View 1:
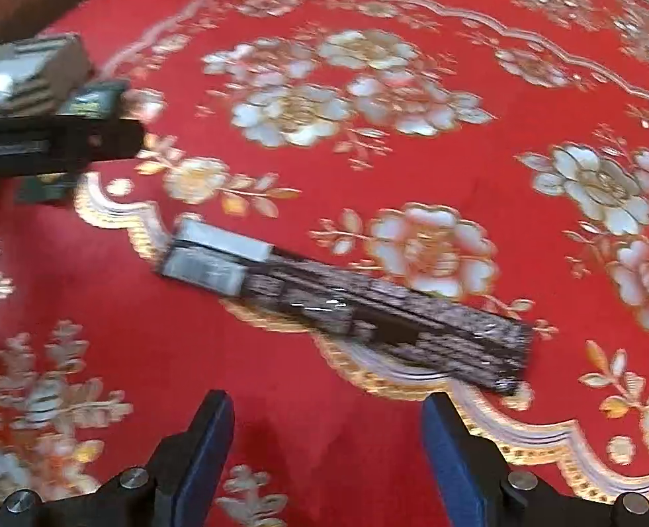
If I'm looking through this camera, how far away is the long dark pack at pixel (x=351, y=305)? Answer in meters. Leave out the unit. 0.137
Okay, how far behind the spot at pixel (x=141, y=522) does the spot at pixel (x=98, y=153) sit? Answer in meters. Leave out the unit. 0.083
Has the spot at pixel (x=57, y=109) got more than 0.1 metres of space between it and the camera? Yes.
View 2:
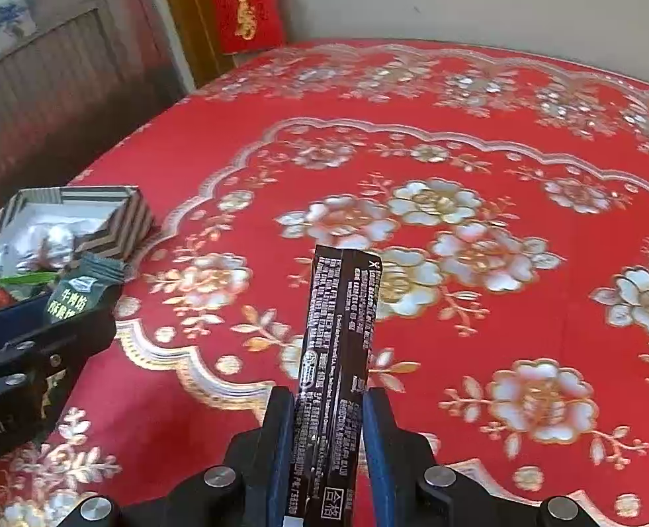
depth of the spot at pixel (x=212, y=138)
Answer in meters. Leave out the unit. 0.398
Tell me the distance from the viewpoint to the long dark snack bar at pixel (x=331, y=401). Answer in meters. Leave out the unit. 0.109
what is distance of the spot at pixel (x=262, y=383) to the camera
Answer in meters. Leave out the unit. 0.186
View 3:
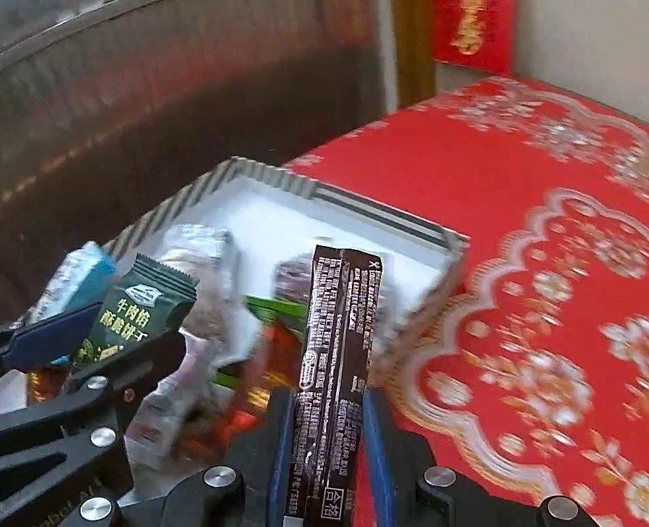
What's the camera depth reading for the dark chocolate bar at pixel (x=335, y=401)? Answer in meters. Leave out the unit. 0.115
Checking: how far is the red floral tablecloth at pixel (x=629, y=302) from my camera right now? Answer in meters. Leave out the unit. 0.228
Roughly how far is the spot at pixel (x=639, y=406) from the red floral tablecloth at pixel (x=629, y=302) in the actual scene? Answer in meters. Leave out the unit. 0.084
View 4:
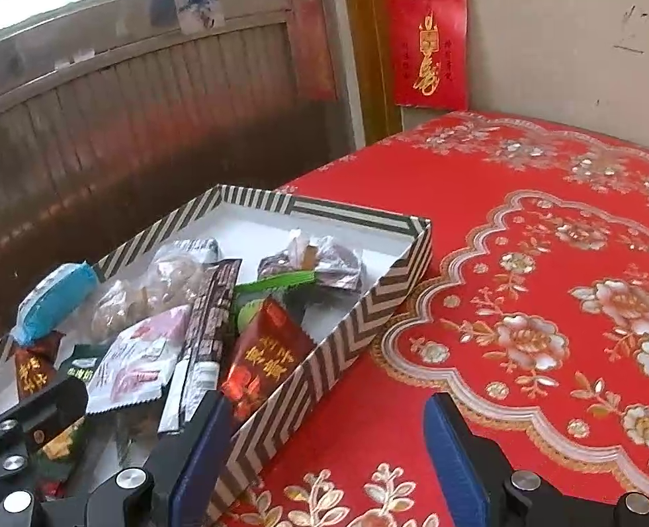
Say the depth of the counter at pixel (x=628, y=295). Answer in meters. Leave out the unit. 0.230
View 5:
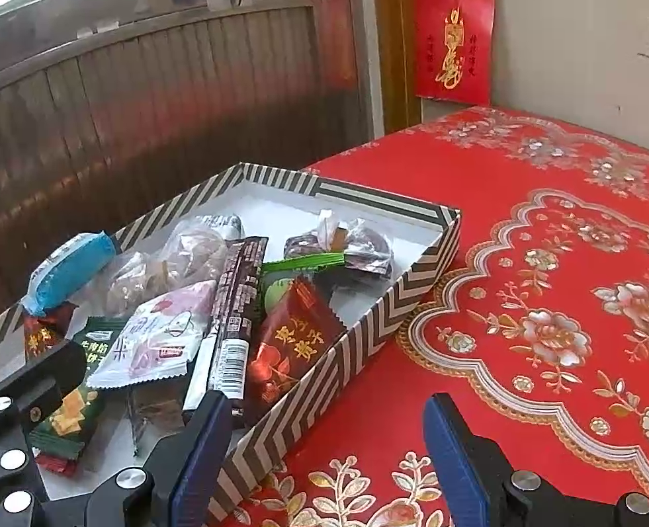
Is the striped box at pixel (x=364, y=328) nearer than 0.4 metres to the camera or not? Yes.
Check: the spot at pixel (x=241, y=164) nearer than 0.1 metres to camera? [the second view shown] No.
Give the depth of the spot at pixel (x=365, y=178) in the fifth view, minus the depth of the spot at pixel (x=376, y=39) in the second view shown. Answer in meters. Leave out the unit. -0.178
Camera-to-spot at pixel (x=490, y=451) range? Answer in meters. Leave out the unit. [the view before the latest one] 0.083
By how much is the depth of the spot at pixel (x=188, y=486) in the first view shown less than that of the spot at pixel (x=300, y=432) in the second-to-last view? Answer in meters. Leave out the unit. 0.117
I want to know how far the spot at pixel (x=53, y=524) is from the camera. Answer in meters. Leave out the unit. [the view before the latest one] 0.057
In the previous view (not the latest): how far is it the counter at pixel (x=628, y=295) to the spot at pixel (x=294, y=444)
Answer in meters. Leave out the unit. 0.246
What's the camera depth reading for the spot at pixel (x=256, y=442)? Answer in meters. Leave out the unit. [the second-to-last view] 0.161
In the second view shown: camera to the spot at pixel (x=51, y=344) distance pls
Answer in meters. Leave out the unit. 0.124
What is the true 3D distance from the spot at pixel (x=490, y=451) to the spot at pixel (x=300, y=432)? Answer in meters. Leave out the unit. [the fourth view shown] 0.124
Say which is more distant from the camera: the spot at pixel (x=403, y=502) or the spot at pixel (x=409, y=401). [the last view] spot at pixel (x=409, y=401)
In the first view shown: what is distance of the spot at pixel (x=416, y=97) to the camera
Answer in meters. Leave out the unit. 0.201
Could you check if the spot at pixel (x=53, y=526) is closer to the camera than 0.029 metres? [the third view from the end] No.
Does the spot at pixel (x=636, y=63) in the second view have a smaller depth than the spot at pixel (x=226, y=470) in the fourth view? No.
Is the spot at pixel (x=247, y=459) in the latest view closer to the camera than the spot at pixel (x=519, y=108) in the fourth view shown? Yes.
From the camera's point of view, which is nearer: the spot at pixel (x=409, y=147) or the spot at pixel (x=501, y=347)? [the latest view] spot at pixel (x=501, y=347)
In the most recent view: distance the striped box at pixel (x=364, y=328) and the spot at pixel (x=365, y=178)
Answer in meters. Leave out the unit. 0.249
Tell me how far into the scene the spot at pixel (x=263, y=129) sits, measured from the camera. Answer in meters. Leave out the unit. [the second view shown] 0.387
